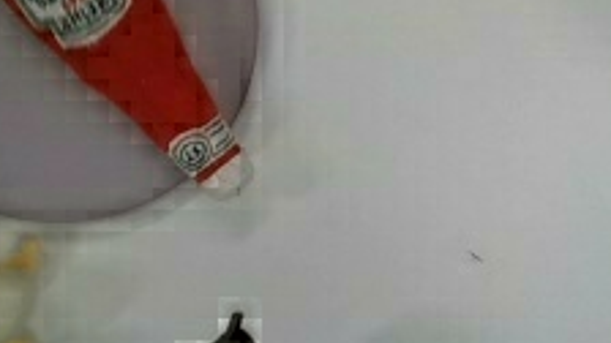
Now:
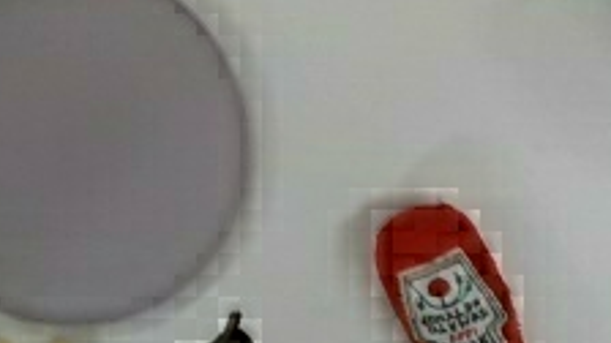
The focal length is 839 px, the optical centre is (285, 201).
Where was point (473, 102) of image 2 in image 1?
[474, 200]
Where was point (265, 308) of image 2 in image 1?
out of view
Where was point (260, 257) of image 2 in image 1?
out of view
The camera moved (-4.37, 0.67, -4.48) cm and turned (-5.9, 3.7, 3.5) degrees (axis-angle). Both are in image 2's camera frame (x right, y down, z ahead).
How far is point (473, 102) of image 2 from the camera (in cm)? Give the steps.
Match in image 1: (474, 200)
Lens distortion: small
Corrected for the turn = (474, 200) rotated by (5.9, -3.7, -3.5) degrees = (416, 104)
Shift in x = 416 - 473 = -57 px
Pixels from centre = 416 - 285 = 131 px
Depth = (focal length × move right - pixels from centre × move ahead) / shift = (839 × (-4.37) - 131 × (-4.48)) / (-57) = (-3666.43 - (-586.88)) / (-57) = -3079.55 / (-57) = 54.0 cm
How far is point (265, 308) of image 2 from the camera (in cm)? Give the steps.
Match in image 1: out of view, so can't triangulate
Estimated depth ≈ 54.2 cm
